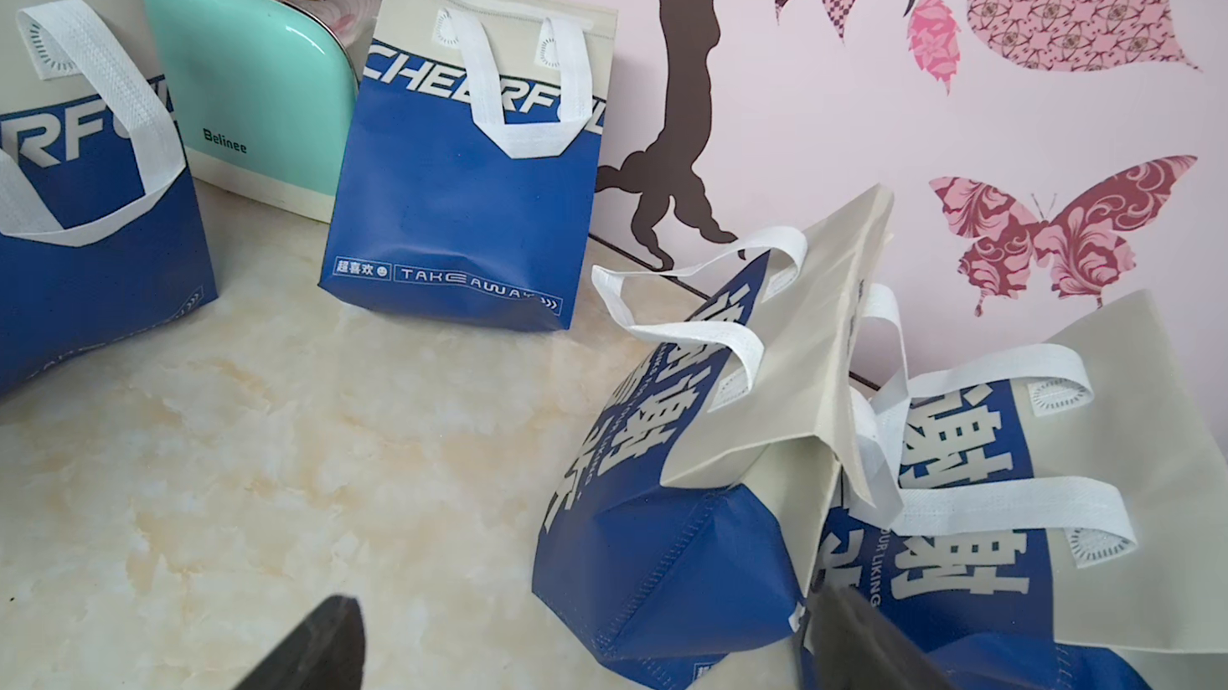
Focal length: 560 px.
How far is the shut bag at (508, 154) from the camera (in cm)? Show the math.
Physical size ≈ 19.1 cm
Edges: (352, 124), (596, 172)
Size in the image = √((596 − 352)² + (172 − 124)²) = 249 px
Distance = focal length × physical size / size in the image = 560 × 19.1 / 249 = 43.0 cm
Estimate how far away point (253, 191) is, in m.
0.560
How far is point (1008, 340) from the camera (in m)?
0.572
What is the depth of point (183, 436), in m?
0.402
